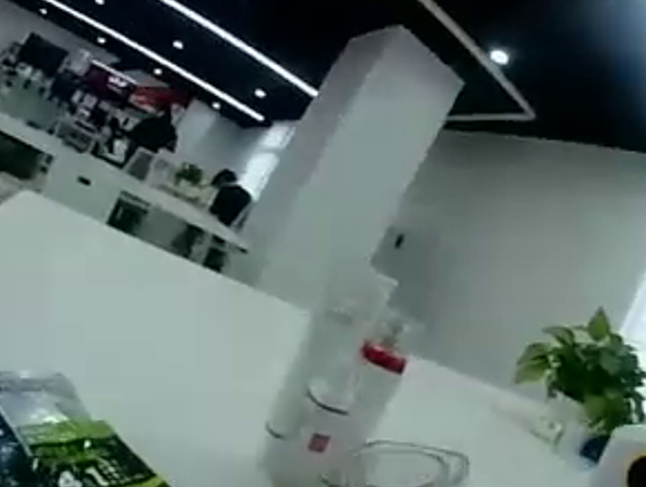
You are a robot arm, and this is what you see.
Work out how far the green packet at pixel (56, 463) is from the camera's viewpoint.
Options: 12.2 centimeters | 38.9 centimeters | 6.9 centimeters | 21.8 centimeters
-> 21.8 centimeters
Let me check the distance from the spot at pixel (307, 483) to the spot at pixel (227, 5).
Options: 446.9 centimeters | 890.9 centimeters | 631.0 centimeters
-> 446.9 centimeters
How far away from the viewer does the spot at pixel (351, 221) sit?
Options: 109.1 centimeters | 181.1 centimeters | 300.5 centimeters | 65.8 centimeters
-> 300.5 centimeters
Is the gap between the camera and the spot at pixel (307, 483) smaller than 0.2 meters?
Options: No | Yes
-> No
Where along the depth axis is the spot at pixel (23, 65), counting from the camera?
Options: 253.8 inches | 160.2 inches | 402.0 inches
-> 160.2 inches
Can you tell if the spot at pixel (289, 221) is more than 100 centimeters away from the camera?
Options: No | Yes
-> Yes
